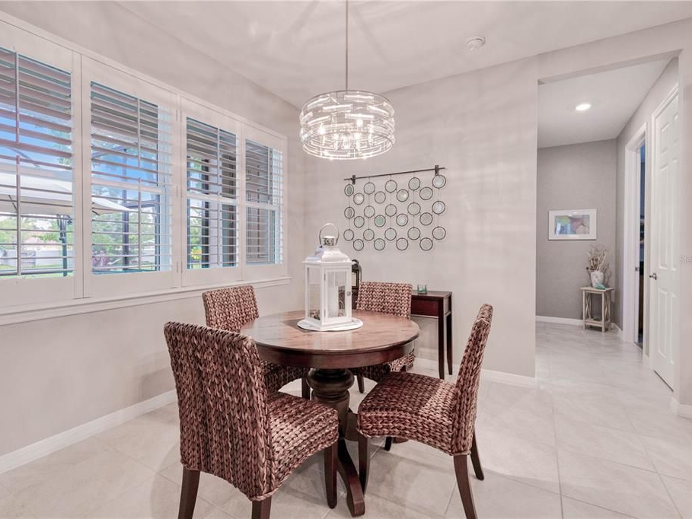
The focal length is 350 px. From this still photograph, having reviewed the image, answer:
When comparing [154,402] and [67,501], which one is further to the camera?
[154,402]

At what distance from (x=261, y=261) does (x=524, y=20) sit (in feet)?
9.84

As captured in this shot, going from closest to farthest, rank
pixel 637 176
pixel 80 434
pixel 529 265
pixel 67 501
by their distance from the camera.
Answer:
pixel 67 501
pixel 80 434
pixel 529 265
pixel 637 176

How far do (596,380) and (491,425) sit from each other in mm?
1514

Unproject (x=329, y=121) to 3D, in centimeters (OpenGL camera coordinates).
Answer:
(-10, 82, -209)

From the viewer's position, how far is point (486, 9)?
8.15ft

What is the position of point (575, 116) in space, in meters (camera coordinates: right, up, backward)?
(2.80, 1.74, -4.42)

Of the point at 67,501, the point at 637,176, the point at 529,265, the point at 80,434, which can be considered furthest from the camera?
the point at 637,176

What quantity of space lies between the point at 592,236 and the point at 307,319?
5.20 metres

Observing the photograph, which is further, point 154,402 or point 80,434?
point 154,402

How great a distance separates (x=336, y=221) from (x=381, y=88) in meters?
1.48

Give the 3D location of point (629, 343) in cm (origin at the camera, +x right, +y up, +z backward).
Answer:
(350, -104, -450)

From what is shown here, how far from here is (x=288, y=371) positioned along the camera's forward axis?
229cm

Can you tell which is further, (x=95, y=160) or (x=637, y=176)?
(x=637, y=176)

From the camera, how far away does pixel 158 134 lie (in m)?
2.62

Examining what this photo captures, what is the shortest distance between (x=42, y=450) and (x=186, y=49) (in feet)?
9.81

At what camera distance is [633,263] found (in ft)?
14.9

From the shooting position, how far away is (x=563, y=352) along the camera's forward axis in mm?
4116

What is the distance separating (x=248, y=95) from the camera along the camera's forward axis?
3.44m

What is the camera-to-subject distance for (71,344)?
2.12 meters

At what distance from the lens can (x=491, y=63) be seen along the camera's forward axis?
3228 millimetres

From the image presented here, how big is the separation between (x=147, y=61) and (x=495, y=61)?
2.88 metres

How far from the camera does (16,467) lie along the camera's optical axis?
1.87 m
